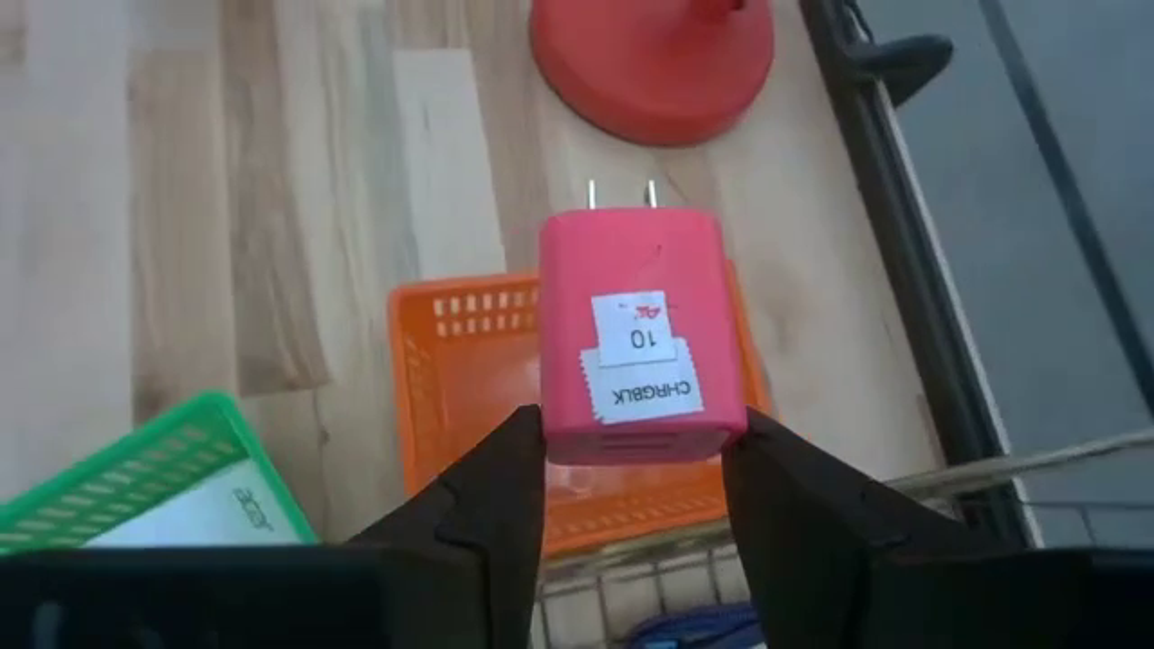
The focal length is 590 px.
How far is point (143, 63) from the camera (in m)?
0.295
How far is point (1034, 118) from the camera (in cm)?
139.2
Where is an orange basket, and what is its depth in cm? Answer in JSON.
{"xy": [462, 321], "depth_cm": 26.4}
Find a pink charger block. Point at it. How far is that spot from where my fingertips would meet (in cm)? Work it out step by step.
Where the fingertips would meet: pixel (636, 428), depth ≈ 10.9 cm
Pink charger block: pixel (642, 402), depth ≈ 8.8 cm
Ahead = object depth − fingertip depth = 8.8 − 10.9 = -2.1 cm
Right of the fingertips ≈ -0.1 cm
Down from the fingertips ≈ -0.7 cm
Straight-line distance = √(ahead² + right² + down²) = √((-2.1)² + (-0.1)² + (-0.7)²) = 2.2 cm
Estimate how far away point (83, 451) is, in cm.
24.7
